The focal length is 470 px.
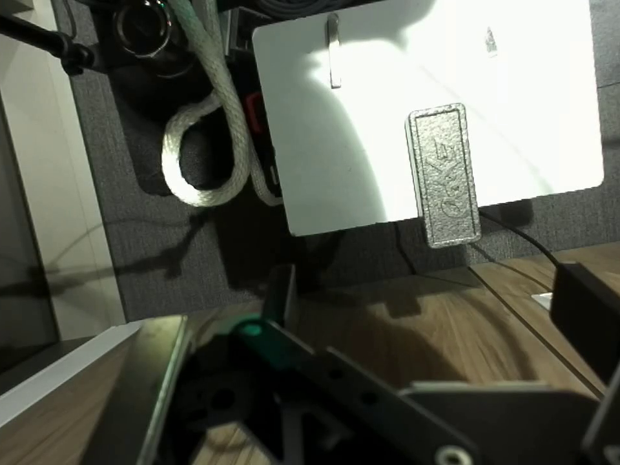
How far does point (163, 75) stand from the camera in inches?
19.43

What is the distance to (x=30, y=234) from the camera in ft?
4.68

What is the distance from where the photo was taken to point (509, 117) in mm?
420

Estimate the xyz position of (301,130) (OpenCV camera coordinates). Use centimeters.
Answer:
(-0.8, -9.7, 45.1)

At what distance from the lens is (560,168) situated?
0.42 metres

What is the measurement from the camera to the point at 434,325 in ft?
3.04

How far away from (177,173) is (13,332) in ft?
3.46

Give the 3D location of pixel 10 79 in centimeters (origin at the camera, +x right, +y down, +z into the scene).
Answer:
(-83.8, -42.9, 139.0)

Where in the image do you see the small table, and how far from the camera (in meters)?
(329, 155), 0.450 meters

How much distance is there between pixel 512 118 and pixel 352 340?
615 millimetres

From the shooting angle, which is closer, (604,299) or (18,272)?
(604,299)

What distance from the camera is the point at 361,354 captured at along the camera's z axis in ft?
2.80

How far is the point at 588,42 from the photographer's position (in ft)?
1.32

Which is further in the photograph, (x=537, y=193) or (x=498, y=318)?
(x=498, y=318)

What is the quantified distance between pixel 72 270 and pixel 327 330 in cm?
85.8

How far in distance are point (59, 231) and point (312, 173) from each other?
1227 millimetres

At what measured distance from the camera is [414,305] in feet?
3.50

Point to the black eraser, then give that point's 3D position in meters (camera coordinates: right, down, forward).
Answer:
(445, 178), at (0.127, -0.050, 0.433)

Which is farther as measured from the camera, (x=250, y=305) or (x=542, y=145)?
(x=250, y=305)
